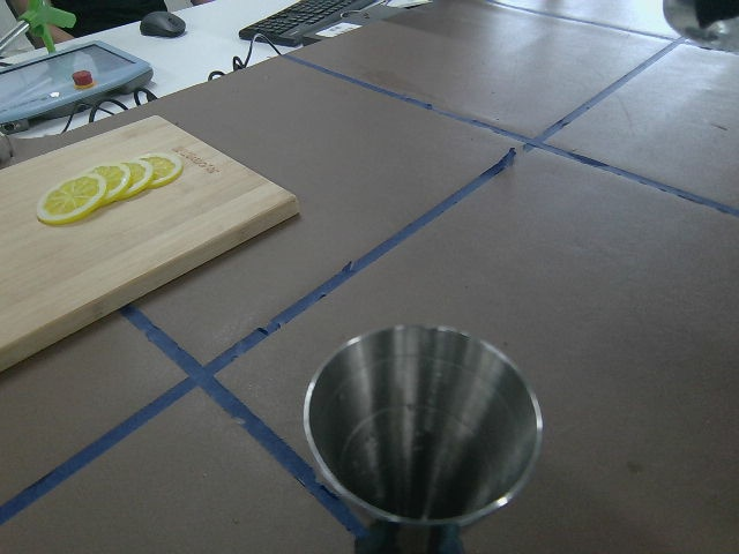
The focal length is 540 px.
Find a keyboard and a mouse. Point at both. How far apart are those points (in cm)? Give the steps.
Keyboard: pixel (285, 28), depth ≈ 111.0 cm
Mouse: pixel (157, 23), depth ≈ 114.7 cm
Gap across the image ≈ 28.2 cm
Depth gap = 114.7 - 111.0 = 3.7 cm
Distance = √(gap across the image² + depth gap²) = √(28.2² + 3.7²) = 28.4 cm
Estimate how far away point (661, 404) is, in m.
0.304
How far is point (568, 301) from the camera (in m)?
0.368
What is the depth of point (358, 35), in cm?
81.0
